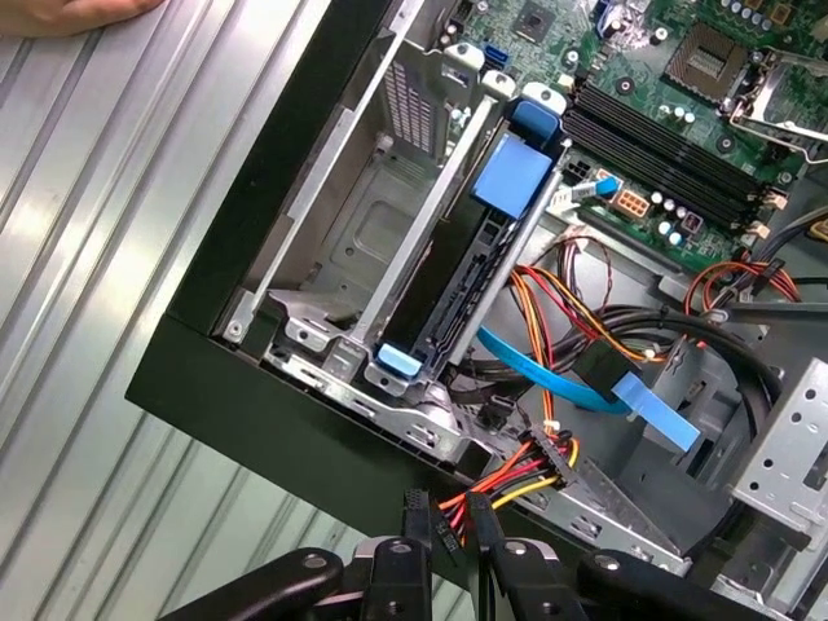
Let me check the distance from the square chip seen at [708, 61] to the motherboard seen at [660, 76]. Answer in a sentence.
I'd say 0.031 m.
how wide is the square chip seen at [708, 61], more than 0.02 m? Yes or no?
Yes.
